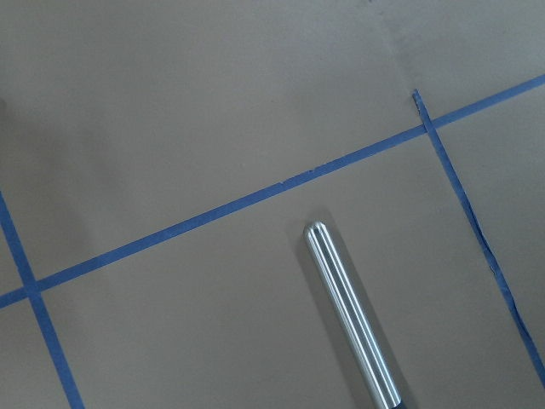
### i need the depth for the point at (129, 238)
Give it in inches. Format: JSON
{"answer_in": 13.8}

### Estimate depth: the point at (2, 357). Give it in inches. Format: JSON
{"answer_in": 12.7}

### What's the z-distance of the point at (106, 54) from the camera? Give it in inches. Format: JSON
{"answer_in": 14.4}

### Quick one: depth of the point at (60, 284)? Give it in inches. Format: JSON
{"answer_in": 13.3}

